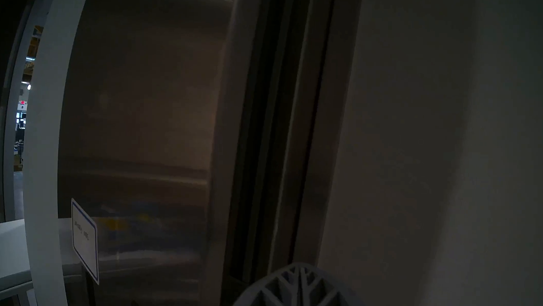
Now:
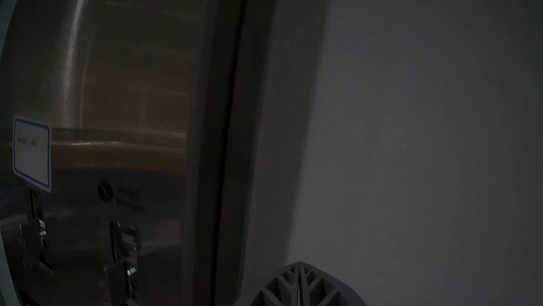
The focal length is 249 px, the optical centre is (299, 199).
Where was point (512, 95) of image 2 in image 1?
[538, 210]
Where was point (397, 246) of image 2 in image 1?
out of view
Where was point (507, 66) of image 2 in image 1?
[536, 185]
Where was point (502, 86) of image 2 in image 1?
[530, 203]
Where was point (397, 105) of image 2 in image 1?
[441, 222]
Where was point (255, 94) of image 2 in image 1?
[322, 206]
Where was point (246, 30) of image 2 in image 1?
[315, 153]
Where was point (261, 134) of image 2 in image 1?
[325, 237]
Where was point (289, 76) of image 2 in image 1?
[351, 193]
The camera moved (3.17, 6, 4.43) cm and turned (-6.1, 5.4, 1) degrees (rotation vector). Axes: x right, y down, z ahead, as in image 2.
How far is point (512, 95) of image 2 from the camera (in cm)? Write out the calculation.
In image 1: (538, 210)
Lens distortion: too large to triangulate
Estimated depth ≈ 15.1 cm
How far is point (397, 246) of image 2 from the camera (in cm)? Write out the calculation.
In image 1: out of view, so can't triangulate
Estimated depth ≈ 18.7 cm
